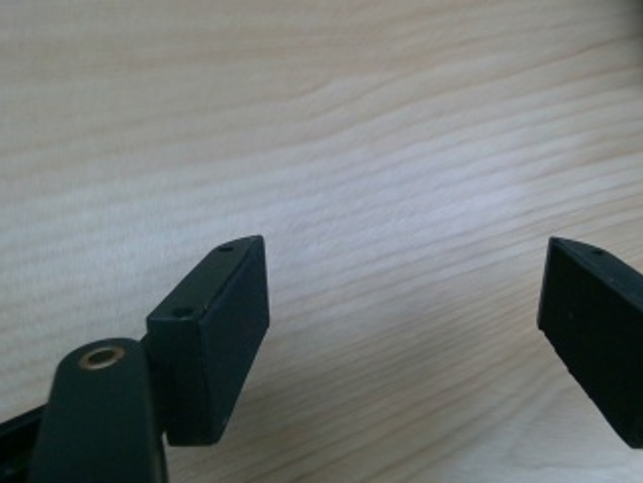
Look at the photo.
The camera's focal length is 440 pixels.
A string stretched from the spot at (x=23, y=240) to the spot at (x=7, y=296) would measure 0.6 inches.
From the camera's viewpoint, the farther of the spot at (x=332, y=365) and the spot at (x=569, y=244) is the spot at (x=332, y=365).
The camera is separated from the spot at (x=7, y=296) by 4.8 inches.
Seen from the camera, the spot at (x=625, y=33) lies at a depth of 7.0 inches.
